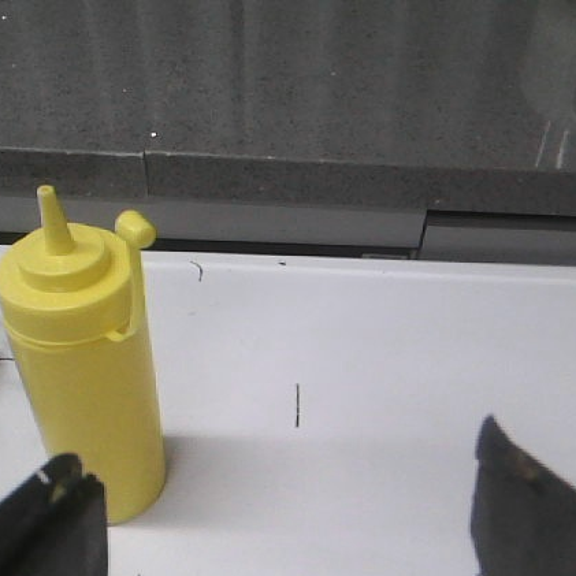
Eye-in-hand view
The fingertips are 242mm off the work surface.
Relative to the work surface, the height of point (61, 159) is 87mm.
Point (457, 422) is 0mm above the work surface.
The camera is 343mm above the work surface.
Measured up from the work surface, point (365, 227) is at 28mm.
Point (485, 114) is 96mm above the work surface.
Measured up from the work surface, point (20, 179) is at 67mm.
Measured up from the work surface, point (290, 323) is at 0mm.
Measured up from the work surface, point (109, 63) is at 93mm.
